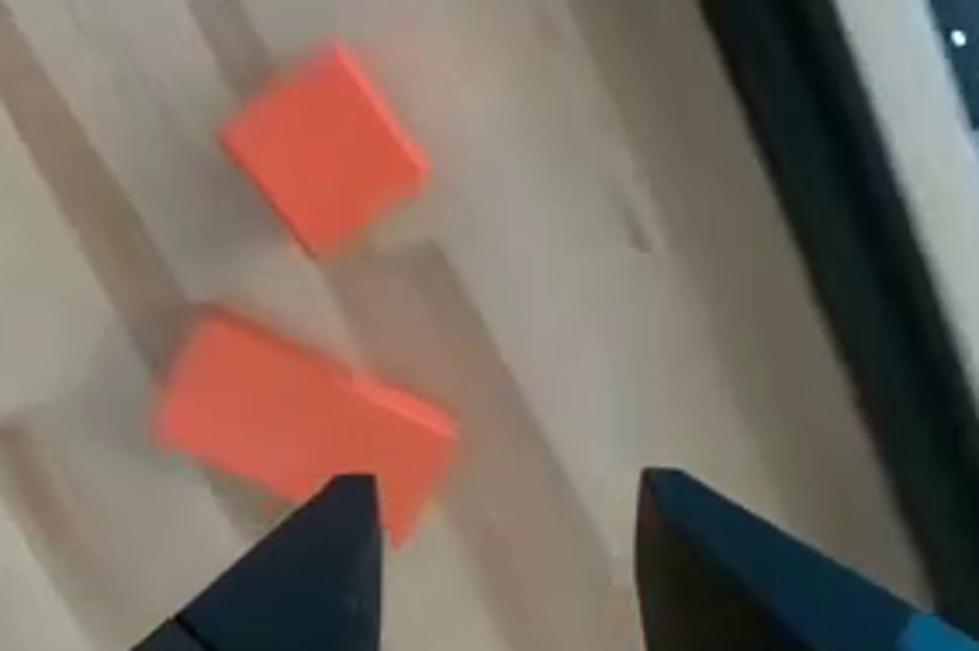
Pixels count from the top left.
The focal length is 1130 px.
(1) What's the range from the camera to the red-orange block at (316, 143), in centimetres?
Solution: 21.0
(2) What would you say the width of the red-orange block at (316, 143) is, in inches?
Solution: 1.1
